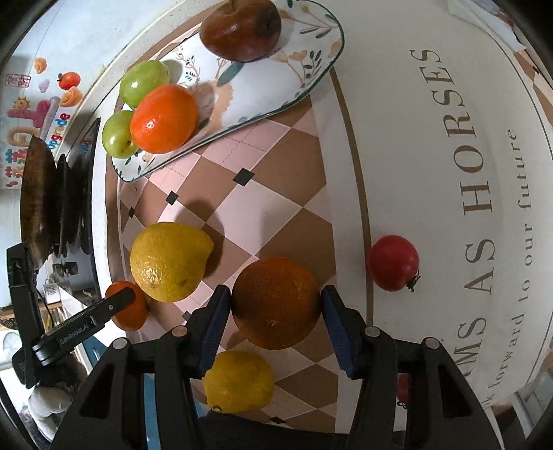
nearest pick (the brownish fruit at pixel (275, 303), the patterned plate): The brownish fruit
the brownish fruit at pixel (275, 303) width across: 47 mm
measured distance the patterned plate at pixel (235, 94) to the brownish fruit at pixel (275, 303): 161 mm
